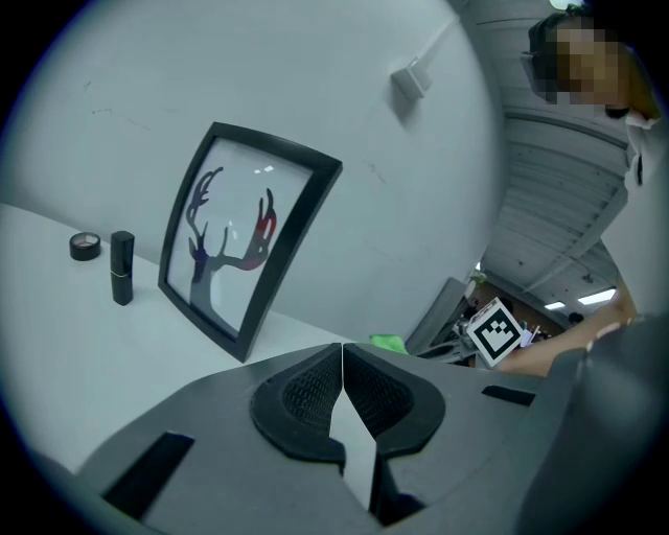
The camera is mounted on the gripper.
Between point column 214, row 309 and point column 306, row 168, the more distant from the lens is point column 214, row 309.
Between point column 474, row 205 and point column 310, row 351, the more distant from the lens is point column 474, row 205.
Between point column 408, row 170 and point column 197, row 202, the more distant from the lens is point column 408, row 170.
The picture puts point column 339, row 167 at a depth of 102 millimetres.
